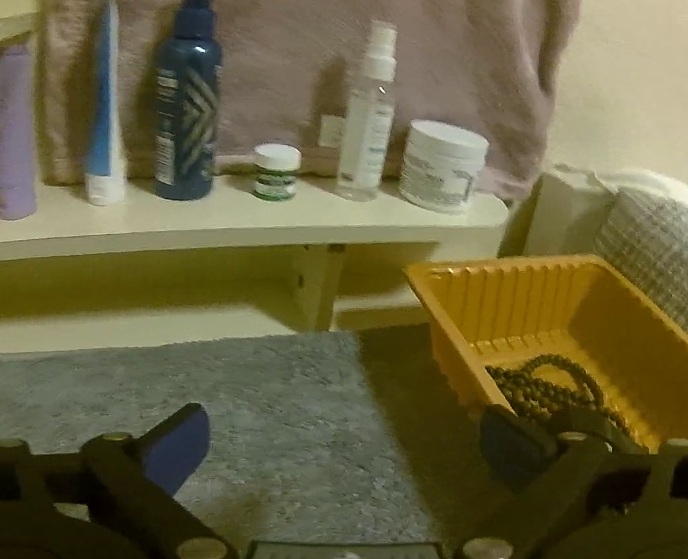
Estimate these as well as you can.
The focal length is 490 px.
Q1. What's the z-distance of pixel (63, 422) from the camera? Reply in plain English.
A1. 24.4 cm from the camera.

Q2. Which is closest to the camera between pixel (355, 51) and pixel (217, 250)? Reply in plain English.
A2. It looks like pixel (355, 51) is nearer.

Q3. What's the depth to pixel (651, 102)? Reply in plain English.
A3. 50.5 cm from the camera.

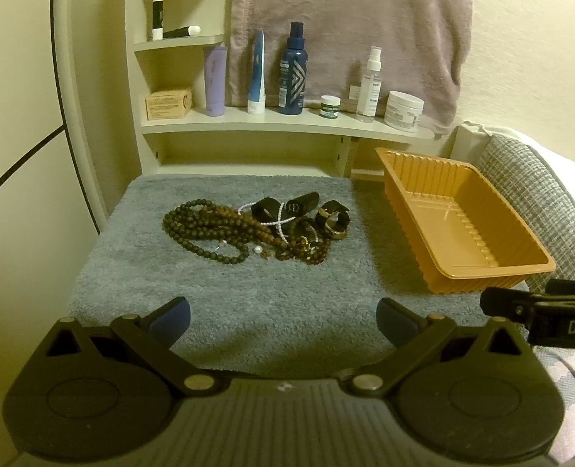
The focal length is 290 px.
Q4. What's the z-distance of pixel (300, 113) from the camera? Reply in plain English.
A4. 42.8 cm from the camera.

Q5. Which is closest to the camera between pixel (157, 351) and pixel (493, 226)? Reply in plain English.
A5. It looks like pixel (157, 351) is nearer.

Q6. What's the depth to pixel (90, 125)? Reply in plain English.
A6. 42.4 cm from the camera.

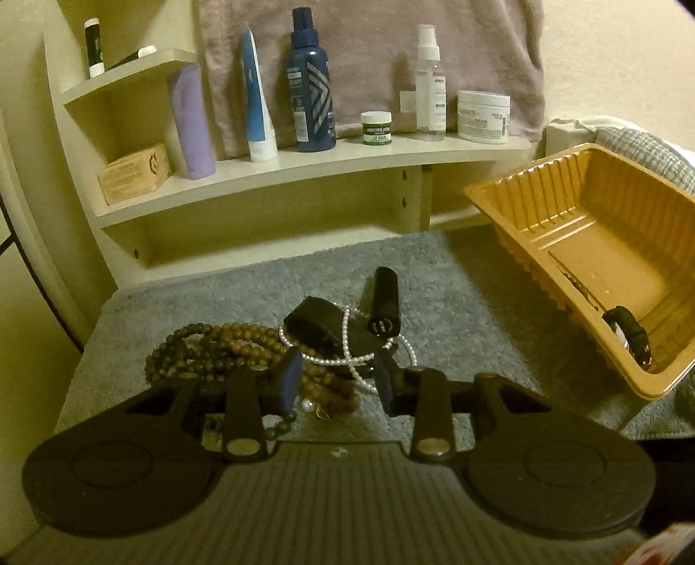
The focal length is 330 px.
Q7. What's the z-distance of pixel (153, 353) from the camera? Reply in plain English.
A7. 20.1 cm from the camera.

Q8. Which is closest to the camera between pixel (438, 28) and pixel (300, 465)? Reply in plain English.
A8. It looks like pixel (300, 465) is nearer.

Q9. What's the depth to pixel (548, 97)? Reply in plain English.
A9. 37.6 cm from the camera.

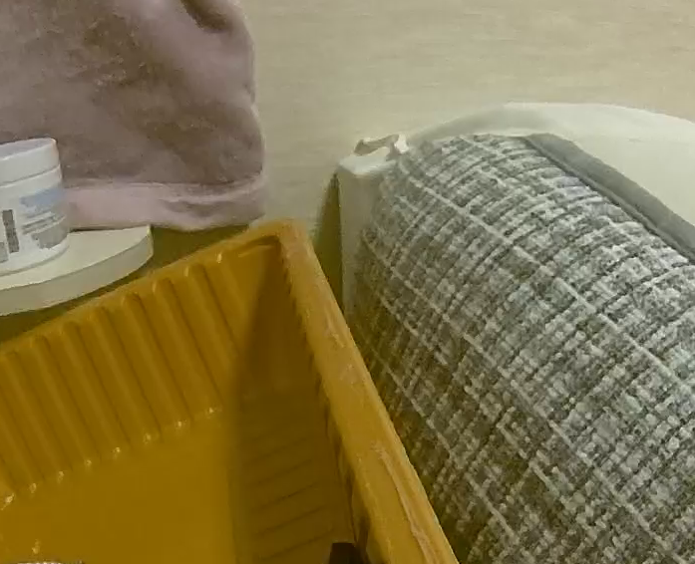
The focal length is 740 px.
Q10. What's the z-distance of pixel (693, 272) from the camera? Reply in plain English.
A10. 21.2 cm from the camera.

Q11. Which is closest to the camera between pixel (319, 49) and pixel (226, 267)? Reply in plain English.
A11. It looks like pixel (226, 267) is nearer.

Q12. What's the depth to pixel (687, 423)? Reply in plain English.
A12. 17.6 cm from the camera.

